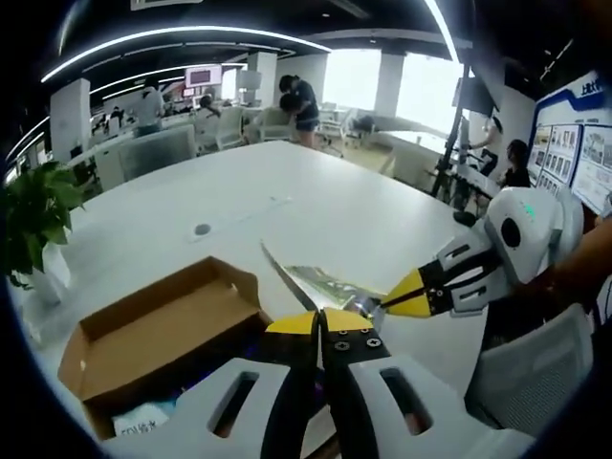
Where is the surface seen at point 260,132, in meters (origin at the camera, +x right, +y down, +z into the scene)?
(-0.749, -1.256, 2.581)

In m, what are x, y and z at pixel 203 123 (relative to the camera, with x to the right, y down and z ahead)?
(-1.480, -1.313, 2.185)

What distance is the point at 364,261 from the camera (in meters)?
0.385

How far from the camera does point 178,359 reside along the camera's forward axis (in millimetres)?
124

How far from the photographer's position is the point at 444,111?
10.218ft

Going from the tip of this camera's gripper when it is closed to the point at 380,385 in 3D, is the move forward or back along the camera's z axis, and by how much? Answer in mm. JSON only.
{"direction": "back", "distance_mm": 81}

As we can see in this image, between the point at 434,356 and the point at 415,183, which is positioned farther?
the point at 415,183

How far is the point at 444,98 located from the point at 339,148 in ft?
8.527

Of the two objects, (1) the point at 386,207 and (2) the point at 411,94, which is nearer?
(1) the point at 386,207

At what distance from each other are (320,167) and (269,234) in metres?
0.451

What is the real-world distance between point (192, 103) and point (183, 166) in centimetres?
277.5

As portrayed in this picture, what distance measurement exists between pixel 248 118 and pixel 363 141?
8.040 ft

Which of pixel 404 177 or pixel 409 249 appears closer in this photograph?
pixel 409 249

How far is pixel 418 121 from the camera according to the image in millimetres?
3566

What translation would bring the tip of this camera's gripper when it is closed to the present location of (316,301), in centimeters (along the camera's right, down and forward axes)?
(0.4, 0.3, 0.4)

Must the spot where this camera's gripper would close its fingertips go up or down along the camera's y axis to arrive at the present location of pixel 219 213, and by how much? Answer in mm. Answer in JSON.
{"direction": "up", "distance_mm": 72}

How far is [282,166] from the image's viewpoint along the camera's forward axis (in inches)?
30.01

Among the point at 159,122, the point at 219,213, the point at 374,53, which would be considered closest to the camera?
the point at 219,213

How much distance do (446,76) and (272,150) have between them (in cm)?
438.5

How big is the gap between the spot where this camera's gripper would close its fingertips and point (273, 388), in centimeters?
8.2

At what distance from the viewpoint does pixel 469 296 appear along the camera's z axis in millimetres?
129

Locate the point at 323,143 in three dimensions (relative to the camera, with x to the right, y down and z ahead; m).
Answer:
(0.182, -1.478, 3.639)

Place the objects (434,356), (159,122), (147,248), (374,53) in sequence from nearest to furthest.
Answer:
(434,356) → (147,248) → (159,122) → (374,53)

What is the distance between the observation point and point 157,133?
0.680 m

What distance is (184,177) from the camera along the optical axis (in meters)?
0.638

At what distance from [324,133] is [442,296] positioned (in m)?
4.043

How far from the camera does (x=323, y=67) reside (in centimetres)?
427.1
